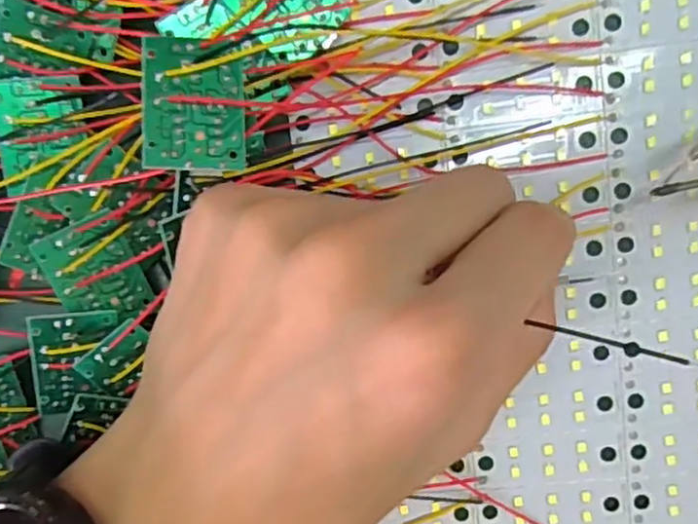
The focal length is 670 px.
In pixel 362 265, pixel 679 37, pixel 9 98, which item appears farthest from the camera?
pixel 679 37

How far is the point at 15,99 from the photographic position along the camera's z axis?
0.19 m

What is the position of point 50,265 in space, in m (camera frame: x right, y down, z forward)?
(-0.089, 0.001, 0.193)

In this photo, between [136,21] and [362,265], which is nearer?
[362,265]

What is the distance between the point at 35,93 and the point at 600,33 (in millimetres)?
166

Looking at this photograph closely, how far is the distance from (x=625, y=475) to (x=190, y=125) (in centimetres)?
16.7

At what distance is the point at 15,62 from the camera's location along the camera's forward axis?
195 millimetres

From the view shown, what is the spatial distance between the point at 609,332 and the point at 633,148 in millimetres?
55

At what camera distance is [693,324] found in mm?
215

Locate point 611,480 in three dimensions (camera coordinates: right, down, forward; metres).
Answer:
(0.081, 0.068, 0.216)

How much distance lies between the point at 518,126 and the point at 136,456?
5.73 inches

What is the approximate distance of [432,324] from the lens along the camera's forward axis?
12.8cm

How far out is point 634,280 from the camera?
0.707ft

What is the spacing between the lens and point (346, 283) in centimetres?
13.2

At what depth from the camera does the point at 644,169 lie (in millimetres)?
214

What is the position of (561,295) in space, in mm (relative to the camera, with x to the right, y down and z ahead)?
(64, 11, 215)

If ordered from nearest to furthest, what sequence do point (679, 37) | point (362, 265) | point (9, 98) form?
1. point (362, 265)
2. point (9, 98)
3. point (679, 37)

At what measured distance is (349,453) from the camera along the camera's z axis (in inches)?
5.39

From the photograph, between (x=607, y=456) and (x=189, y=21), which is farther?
(x=607, y=456)

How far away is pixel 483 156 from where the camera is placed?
0.702 ft

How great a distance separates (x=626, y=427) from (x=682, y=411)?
0.054ft

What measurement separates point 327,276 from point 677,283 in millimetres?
130

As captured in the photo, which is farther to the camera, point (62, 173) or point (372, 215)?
point (62, 173)
